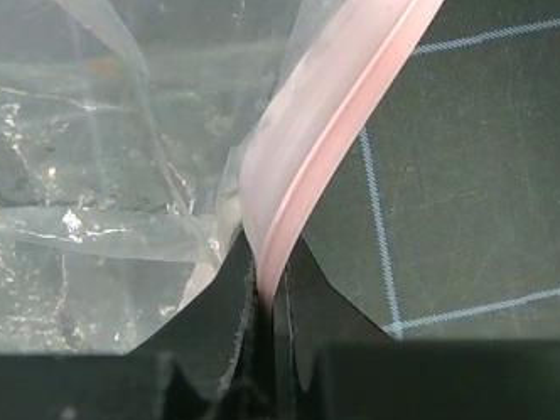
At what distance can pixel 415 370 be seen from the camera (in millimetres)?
34

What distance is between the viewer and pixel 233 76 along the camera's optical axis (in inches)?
9.96

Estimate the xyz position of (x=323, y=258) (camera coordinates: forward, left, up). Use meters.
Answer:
(0.268, -0.017, -0.019)

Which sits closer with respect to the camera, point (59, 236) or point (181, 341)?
point (181, 341)

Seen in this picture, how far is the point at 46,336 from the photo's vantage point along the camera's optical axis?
0.261 m

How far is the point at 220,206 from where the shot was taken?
0.840 ft

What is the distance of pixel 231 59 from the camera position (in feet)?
0.830

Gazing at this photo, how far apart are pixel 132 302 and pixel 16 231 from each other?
0.170 ft

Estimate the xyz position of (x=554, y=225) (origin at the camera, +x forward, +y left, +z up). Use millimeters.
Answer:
(269, -112, -6)

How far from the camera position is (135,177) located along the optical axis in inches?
10.03

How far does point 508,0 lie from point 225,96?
11.9 centimetres

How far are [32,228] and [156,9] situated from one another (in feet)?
0.316

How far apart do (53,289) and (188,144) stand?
0.076 meters

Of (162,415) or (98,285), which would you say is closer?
(162,415)

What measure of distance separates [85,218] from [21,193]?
0.085 ft

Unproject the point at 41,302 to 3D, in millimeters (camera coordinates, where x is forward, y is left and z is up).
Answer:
(259, 92, -36)

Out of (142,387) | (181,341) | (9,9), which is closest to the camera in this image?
(142,387)

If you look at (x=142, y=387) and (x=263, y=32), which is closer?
(x=142, y=387)

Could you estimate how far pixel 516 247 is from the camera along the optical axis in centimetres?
27.0

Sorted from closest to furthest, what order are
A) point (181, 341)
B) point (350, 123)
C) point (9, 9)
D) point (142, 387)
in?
point (142, 387) → point (181, 341) → point (350, 123) → point (9, 9)

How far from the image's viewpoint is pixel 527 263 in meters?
0.271

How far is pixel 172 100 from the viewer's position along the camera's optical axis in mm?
253

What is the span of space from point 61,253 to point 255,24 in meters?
0.116
